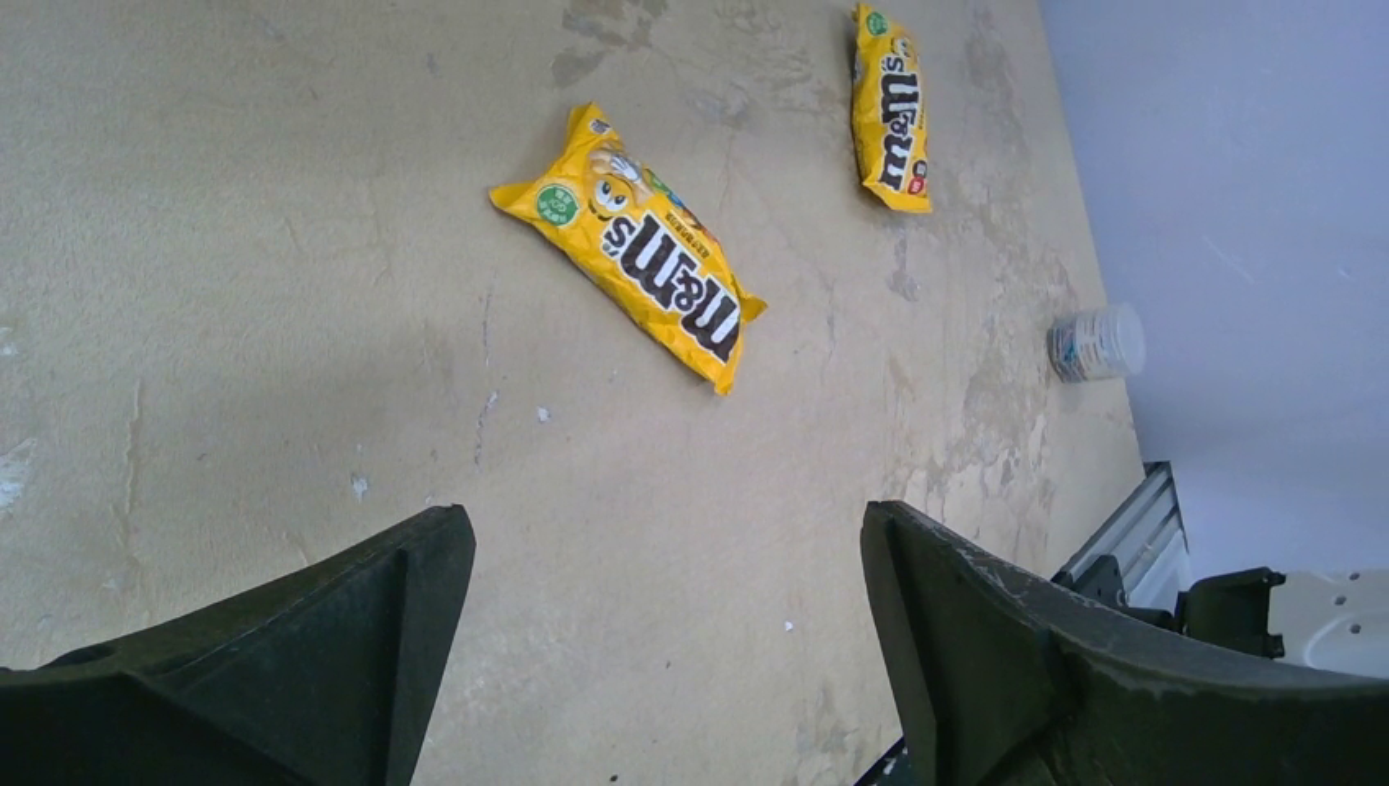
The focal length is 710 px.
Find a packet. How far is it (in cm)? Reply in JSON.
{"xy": [600, 205], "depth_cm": 27.4}
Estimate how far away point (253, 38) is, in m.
0.22
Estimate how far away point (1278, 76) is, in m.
0.58
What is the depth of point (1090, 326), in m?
0.56
